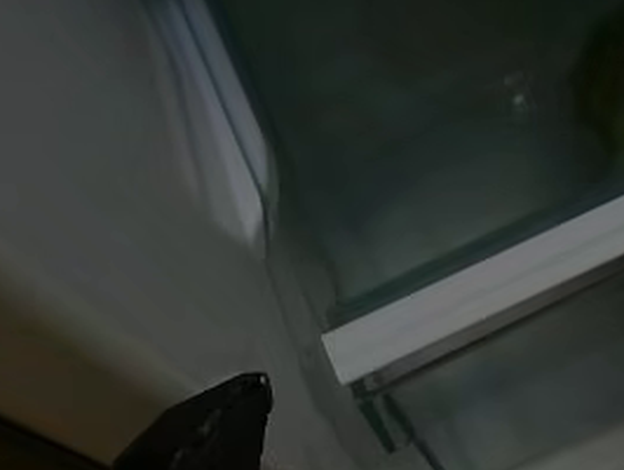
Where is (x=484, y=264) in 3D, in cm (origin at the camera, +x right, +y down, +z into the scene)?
(4.0, 0.7, 21.1)

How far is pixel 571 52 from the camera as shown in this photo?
1.338 feet

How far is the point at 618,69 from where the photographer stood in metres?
0.40

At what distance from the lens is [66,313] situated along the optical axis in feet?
0.36

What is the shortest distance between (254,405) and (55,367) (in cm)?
2.5

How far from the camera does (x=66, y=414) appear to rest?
0.395 ft

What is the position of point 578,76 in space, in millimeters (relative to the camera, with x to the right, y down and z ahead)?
(117, -70, 402)

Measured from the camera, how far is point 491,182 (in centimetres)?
39.6

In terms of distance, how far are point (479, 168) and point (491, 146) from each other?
0.036 feet

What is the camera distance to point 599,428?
1.149 ft

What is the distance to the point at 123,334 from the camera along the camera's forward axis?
0.396 feet

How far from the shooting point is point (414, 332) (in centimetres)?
21.0

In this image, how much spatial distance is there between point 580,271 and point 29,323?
0.13 metres

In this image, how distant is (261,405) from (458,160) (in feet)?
1.02

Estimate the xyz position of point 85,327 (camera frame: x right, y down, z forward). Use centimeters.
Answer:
(-2.6, 1.1, 11.3)

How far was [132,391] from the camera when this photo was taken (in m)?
0.12
